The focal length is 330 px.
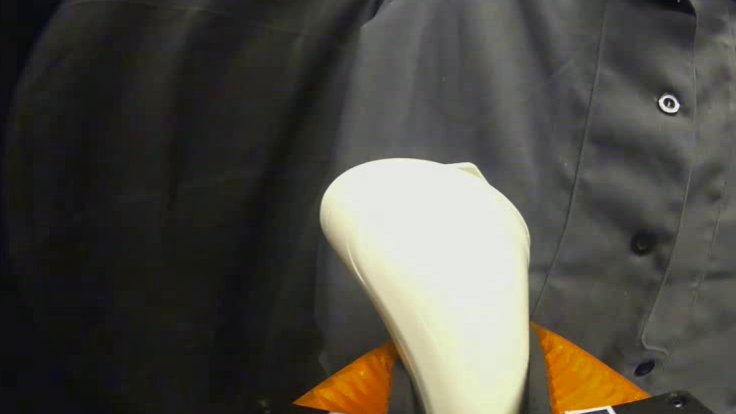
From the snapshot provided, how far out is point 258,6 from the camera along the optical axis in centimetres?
56.9

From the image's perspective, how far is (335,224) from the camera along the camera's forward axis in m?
0.13

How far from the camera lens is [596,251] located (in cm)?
14.8

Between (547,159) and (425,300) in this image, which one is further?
(547,159)

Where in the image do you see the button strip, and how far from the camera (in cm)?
(659, 227), 12.9 cm

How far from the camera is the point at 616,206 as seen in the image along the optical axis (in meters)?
0.14

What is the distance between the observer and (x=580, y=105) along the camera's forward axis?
5.83 inches

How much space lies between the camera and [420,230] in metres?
0.11

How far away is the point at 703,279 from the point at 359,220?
21.0 centimetres

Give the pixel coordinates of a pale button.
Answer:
(670, 103)

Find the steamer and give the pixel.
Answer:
(434, 277)

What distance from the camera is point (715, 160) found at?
0.357 feet

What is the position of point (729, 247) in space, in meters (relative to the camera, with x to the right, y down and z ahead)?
(0.217, 0.033, 0.107)

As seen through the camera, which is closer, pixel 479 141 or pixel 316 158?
pixel 479 141

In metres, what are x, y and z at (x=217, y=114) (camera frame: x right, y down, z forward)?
(-0.315, -0.198, 0.581)

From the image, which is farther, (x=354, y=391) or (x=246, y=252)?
(x=246, y=252)

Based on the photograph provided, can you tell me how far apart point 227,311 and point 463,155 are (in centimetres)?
67.8

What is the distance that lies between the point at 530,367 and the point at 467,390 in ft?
0.08

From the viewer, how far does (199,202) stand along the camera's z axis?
58.2cm

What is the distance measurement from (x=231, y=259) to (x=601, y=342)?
0.68m

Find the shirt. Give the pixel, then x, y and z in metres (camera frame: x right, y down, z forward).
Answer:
[624,157], at (0.138, -0.032, 0.137)
